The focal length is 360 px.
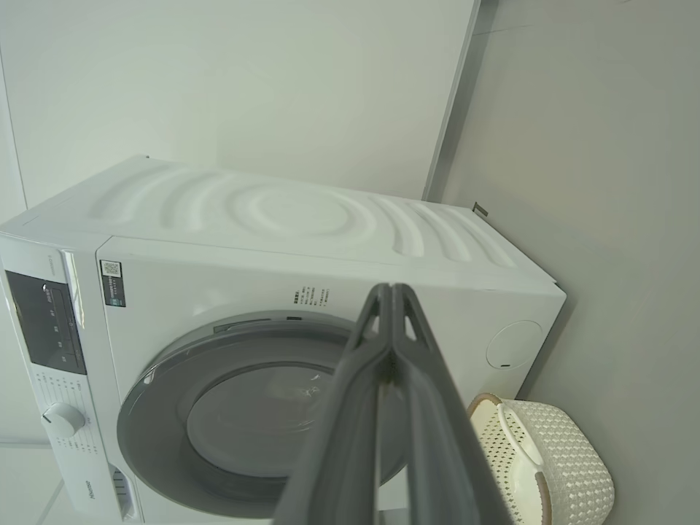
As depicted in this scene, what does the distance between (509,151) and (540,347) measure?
428 millimetres

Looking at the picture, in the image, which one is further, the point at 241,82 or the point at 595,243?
the point at 241,82

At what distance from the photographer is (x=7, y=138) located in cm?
95.8

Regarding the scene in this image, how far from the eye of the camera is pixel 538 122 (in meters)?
0.682

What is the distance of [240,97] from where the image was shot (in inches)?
39.29

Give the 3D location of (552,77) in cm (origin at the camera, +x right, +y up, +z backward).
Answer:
(38.0, 34.9, -66.5)

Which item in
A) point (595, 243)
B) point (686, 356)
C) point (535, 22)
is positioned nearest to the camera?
point (686, 356)

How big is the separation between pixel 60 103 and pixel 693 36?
1.268 meters

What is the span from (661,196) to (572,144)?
203mm

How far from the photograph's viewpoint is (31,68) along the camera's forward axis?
909 millimetres

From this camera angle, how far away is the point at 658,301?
400 mm

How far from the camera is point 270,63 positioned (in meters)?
0.999

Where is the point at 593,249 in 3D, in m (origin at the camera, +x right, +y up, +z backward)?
(0.364, 0.021, -0.509)

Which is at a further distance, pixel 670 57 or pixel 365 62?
pixel 365 62

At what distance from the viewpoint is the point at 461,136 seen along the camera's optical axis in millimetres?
999

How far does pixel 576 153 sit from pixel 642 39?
6.73 inches

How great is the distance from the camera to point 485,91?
2.984 feet

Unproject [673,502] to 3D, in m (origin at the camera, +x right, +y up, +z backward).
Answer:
(0.359, -0.265, -0.335)

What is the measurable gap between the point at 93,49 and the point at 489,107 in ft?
3.162

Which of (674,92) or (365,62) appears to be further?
(365,62)

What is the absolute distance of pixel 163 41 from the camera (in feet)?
3.061

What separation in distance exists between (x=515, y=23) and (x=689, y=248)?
2.258 ft

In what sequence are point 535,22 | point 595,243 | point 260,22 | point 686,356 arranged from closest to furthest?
point 686,356 < point 595,243 < point 535,22 < point 260,22
